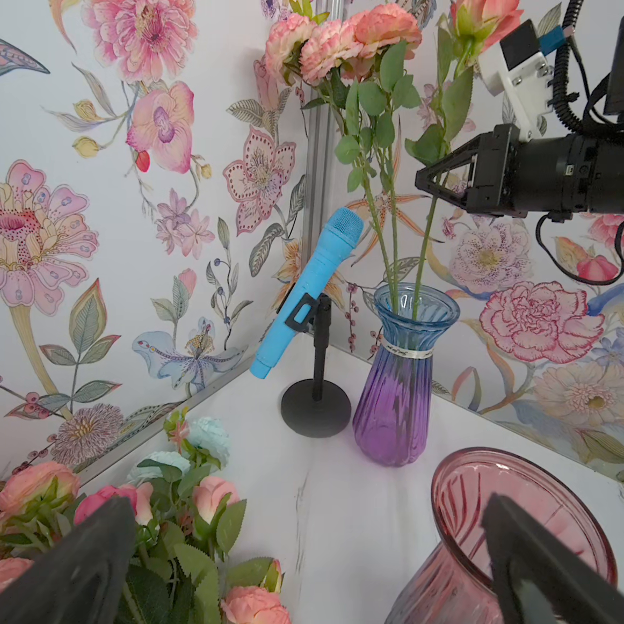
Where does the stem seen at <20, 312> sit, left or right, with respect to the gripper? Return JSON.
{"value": "left"}
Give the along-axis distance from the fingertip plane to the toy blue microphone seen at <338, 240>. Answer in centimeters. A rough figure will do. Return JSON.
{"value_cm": 37}
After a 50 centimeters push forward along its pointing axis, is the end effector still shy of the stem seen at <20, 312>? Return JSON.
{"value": false}
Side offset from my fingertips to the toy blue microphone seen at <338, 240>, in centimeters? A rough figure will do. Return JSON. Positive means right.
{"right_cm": 3}
